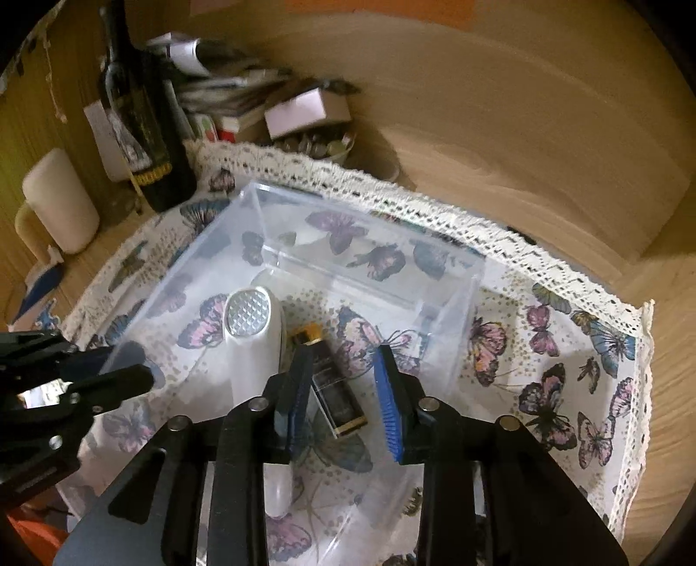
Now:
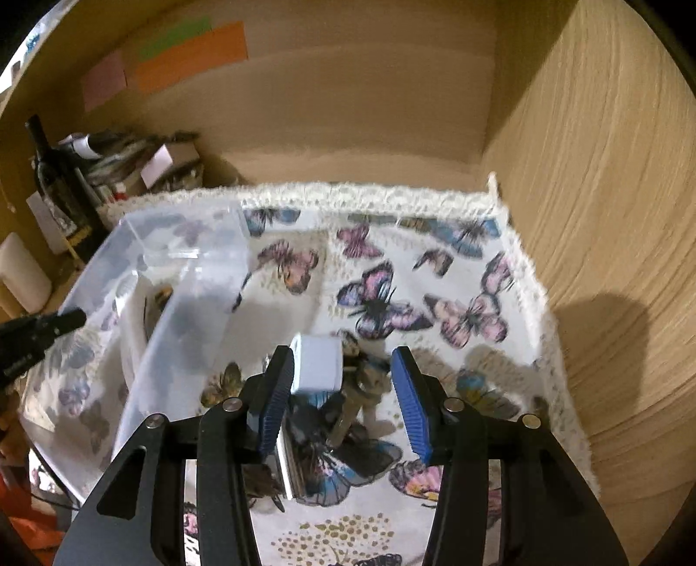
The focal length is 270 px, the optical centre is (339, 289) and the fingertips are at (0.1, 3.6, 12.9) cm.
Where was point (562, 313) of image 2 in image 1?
[650, 461]
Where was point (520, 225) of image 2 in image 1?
[655, 364]
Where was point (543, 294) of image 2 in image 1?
[648, 441]
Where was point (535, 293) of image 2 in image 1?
[643, 437]
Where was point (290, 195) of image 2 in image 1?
[478, 233]
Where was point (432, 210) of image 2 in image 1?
[596, 309]
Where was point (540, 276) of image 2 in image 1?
[651, 421]
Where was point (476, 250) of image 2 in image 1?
[614, 368]
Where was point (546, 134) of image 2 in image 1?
out of view
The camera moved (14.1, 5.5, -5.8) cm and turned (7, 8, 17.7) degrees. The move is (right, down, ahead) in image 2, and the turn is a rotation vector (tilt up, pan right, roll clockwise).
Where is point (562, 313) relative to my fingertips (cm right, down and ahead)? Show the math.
Same point in image 1: (650, 461)
Lens distortion: too large to triangulate
Estimated depth ≈ 14.4 cm
Right of the camera ≈ 16.0 cm
Down from the camera ≈ 1.7 cm
Offset = (right, down, depth) - fingertips = (16.0, 1.7, 14.4) - (0.1, 3.6, 12.9) = (15.9, -1.9, 1.5) cm
Is that point where the fingertips would close? no
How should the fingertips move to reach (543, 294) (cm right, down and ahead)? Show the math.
Same point in image 1: (648, 441)
Lens distortion: too large to triangulate
Estimated depth ≈ 16.4 cm
Right of the camera ≈ 15.8 cm
Down from the camera ≈ 0.5 cm
Offset = (right, down, depth) - fingertips = (15.8, 0.5, 16.4) - (0.1, 3.6, 12.9) = (15.7, -3.1, 3.5) cm
Is that point where the fingertips would close? no
